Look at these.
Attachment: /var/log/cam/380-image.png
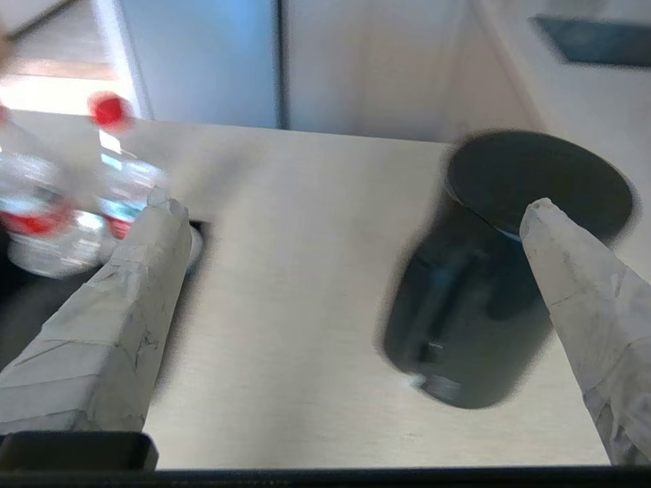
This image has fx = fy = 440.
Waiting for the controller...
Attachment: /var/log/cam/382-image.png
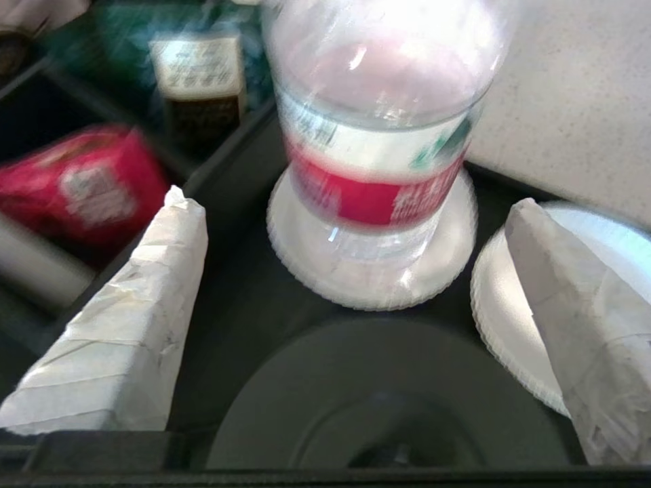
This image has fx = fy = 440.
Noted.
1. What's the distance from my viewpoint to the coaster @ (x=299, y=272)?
19.3 centimeters
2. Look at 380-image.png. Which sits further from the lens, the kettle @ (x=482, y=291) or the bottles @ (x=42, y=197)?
The bottles
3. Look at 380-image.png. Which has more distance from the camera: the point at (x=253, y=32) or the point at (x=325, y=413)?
The point at (x=253, y=32)
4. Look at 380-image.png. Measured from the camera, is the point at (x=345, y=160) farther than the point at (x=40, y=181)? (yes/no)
Yes
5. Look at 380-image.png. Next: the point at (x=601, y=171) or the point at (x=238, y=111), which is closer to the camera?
The point at (x=601, y=171)
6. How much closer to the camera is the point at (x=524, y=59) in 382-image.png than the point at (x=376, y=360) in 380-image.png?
16.1 centimeters
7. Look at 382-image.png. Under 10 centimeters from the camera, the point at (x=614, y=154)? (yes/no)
No
